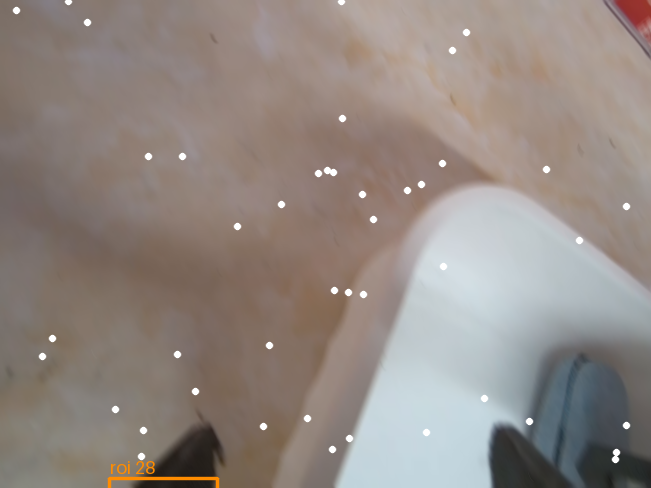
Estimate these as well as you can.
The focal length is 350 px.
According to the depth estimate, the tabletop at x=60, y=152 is 14.5 centimeters from the camera.
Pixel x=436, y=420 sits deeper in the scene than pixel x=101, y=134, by 3.0 centimeters.
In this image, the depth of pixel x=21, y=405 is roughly 12.9 centimeters.
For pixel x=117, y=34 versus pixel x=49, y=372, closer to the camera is pixel x=49, y=372.
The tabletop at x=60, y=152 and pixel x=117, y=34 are 5.5 centimeters apart.
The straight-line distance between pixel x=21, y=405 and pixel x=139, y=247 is 6.2 centimeters.
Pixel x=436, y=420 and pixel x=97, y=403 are 15.2 centimeters apart.
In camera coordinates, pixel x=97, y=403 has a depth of 13.7 centimeters.
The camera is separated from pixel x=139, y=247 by 15.0 centimeters.
